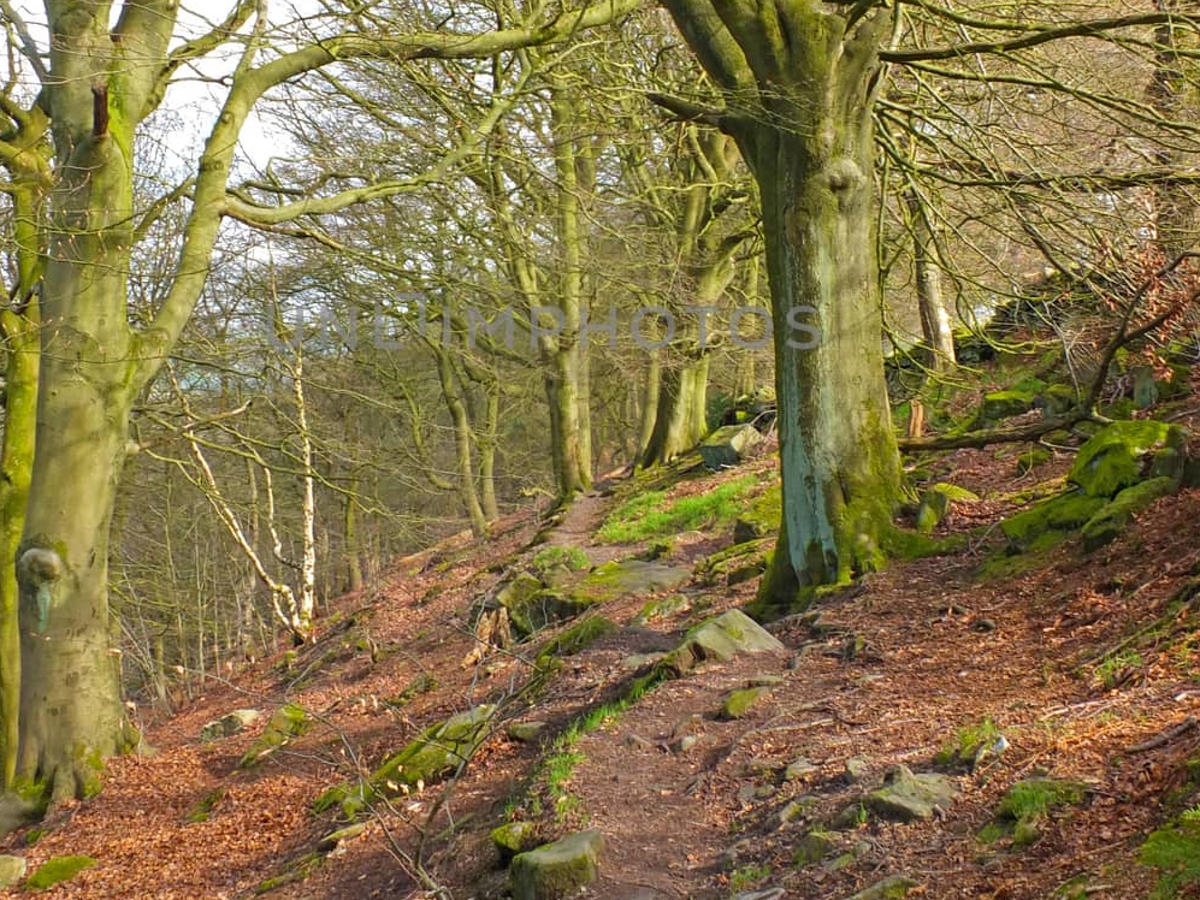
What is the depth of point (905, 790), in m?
3.963
